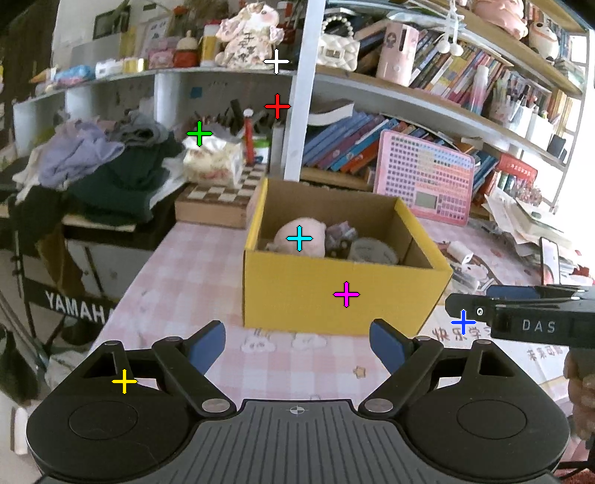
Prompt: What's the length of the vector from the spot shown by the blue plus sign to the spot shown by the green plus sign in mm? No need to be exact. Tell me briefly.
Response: I get 734 mm.

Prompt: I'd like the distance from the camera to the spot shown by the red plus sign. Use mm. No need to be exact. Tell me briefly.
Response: Its depth is about 834 mm.

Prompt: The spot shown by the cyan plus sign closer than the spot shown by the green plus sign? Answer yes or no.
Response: yes

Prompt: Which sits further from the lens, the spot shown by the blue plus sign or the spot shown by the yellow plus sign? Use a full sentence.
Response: The farther one is the spot shown by the blue plus sign.

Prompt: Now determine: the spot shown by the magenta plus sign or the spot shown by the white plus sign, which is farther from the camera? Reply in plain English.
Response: The spot shown by the white plus sign, I'd say.

